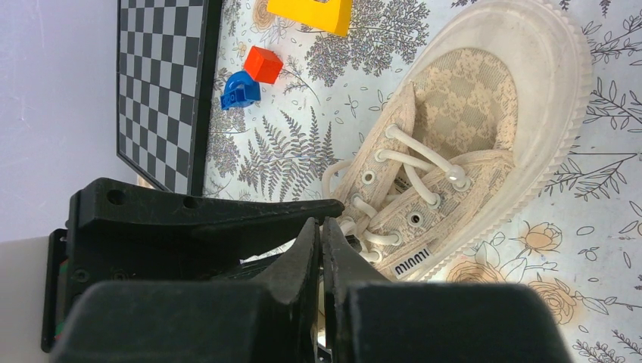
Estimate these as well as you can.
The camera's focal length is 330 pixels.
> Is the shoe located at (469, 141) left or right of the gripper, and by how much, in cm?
8.4 right
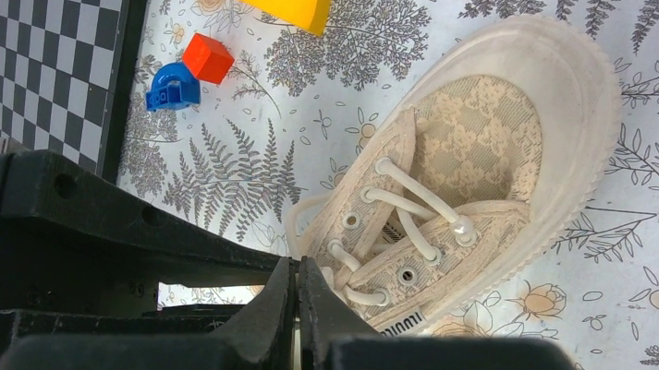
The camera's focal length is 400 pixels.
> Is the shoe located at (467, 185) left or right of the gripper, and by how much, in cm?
8.1 right
